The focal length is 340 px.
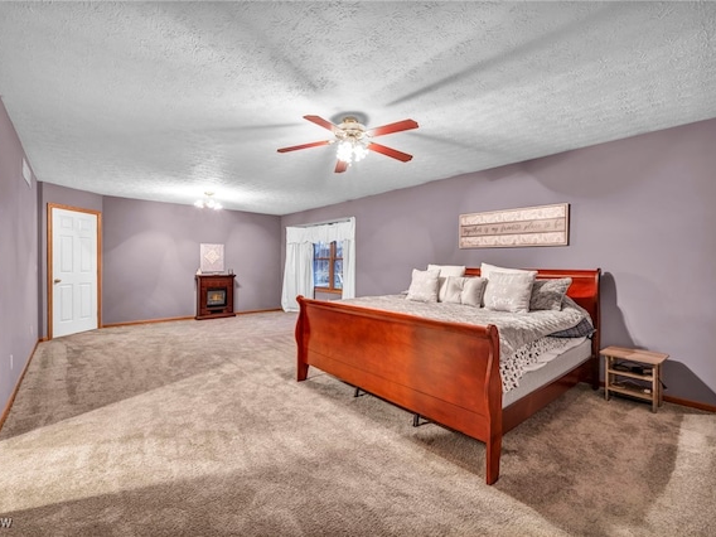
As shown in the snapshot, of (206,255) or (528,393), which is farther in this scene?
(206,255)

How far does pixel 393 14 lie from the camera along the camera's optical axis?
1701 mm

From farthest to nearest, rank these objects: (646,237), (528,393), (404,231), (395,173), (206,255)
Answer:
(206,255), (404,231), (395,173), (646,237), (528,393)

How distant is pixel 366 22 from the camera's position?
5.73 feet

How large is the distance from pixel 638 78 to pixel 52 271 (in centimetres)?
711

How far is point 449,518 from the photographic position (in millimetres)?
1643

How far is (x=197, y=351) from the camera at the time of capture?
4.49m

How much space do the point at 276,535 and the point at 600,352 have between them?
300 centimetres

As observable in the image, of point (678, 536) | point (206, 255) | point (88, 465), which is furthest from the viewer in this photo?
point (206, 255)

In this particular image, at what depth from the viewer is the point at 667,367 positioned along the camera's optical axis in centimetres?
317

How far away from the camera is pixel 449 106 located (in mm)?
2702

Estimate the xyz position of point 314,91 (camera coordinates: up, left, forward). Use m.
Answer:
(1.25, 0.31, 2.40)

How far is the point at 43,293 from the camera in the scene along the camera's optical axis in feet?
16.1

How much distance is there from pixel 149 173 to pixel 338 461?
4.40 metres

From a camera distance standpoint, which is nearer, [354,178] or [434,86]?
[434,86]

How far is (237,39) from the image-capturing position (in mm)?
1863

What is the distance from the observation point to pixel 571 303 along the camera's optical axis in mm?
3471

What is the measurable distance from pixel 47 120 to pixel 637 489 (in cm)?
497

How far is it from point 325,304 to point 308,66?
6.43 feet

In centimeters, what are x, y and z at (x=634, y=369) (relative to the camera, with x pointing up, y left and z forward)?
(-89, -242, 310)

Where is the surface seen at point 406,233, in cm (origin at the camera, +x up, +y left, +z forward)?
(55, -76, 550)

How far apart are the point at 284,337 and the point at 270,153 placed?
2865mm

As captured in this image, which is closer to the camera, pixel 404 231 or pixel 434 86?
pixel 434 86
